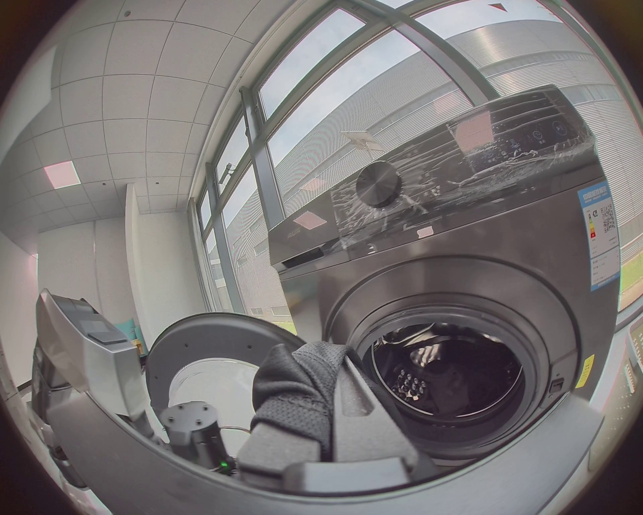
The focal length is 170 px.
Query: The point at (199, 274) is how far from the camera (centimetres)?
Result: The depth is 314.9cm.
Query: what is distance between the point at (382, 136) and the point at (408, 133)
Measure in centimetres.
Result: Roughly 14.4cm.
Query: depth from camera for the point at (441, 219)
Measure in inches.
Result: Close to 6.7in.
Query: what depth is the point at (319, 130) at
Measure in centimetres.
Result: I'd estimate 107.9cm.
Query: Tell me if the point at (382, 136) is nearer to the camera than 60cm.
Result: No
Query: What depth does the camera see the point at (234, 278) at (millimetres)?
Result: Around 2397mm.
